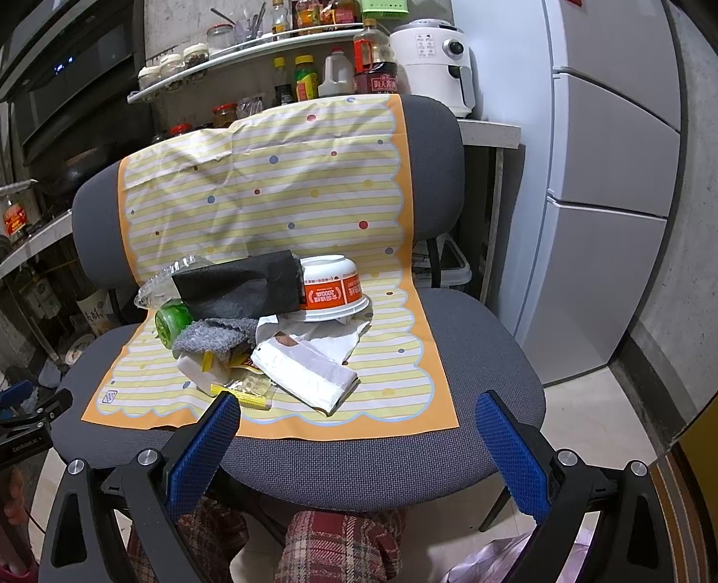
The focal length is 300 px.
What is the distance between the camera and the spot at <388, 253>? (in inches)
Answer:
21.0
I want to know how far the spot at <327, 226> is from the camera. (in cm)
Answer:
49.4
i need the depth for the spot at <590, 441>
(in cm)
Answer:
60.7
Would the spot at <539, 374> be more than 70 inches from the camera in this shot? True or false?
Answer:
False
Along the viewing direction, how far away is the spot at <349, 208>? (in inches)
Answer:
19.0
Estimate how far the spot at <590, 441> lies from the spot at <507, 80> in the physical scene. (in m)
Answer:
1.004
